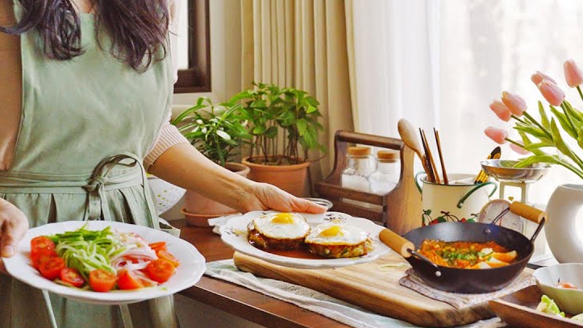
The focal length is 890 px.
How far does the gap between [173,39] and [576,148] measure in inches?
43.1

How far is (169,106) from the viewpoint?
5.96ft

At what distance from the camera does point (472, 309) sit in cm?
144

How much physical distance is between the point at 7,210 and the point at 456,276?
0.74m

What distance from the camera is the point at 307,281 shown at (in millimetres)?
1656

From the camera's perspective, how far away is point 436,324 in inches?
55.8

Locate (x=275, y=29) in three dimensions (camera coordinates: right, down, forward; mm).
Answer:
(-45, -391, 2609)

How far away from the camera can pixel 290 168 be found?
2.36 m

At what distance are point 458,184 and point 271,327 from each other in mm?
562

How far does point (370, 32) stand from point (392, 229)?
0.54m

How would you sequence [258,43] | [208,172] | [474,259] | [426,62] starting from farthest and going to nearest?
[258,43], [426,62], [208,172], [474,259]

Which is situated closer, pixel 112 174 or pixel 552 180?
pixel 112 174

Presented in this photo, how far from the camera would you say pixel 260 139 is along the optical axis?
100 inches

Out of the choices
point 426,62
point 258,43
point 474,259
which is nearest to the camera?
point 474,259

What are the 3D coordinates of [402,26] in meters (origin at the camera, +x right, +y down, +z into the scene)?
(0.28, -0.35, 2.27)

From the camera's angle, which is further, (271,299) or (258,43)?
(258,43)

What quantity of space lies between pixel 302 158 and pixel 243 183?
2.25ft

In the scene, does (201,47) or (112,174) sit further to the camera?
(201,47)

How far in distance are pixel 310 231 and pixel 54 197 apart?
47 centimetres

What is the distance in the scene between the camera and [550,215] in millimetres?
1711

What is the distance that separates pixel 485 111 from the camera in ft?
7.18

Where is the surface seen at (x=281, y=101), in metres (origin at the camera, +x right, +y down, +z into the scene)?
(-0.03, -0.17, 2.44)

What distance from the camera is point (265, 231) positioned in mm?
1642
